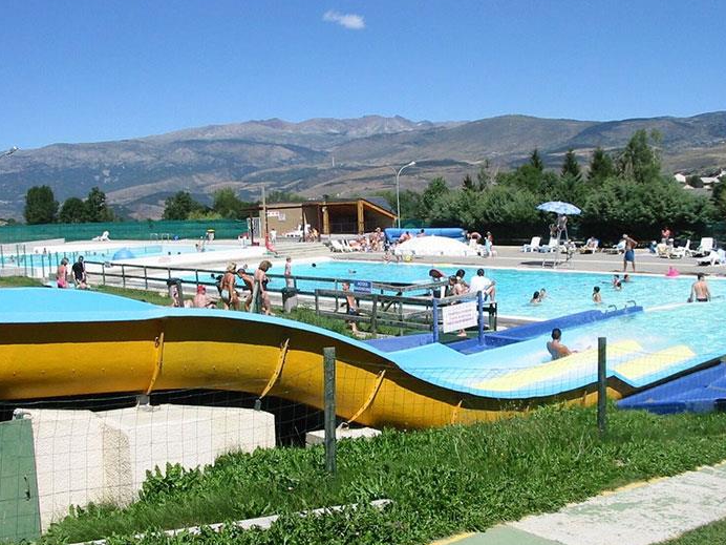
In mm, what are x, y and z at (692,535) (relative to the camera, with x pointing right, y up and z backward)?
(2133, -1695, -5432)

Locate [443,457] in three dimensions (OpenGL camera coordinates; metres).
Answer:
(0.66, -1.51, -6.93)

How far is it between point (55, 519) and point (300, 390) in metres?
2.70

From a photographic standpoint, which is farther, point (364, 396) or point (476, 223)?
point (476, 223)

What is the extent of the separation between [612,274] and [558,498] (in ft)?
87.8

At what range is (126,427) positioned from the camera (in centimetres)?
702

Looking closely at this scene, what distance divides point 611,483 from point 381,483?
1.93 metres

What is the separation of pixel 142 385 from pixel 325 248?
42.0 meters

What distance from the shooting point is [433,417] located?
9.34 meters

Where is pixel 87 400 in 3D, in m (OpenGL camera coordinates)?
(-2.29, -1.06, -7.06)

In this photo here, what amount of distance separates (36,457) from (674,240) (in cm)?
3955

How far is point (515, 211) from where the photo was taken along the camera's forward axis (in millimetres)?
50253

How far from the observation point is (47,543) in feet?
15.8

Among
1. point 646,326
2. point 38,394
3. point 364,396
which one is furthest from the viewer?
point 646,326

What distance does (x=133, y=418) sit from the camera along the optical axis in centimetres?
744

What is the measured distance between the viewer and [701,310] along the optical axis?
21667mm

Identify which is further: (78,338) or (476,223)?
(476,223)

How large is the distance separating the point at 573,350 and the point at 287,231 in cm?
5050

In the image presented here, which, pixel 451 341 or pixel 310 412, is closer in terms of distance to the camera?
pixel 310 412

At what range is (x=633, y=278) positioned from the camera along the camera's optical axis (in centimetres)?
3032

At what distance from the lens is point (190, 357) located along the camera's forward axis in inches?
299

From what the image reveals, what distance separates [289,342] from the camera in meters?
8.13

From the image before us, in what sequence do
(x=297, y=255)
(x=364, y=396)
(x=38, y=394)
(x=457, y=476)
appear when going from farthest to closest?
(x=297, y=255) → (x=364, y=396) → (x=38, y=394) → (x=457, y=476)
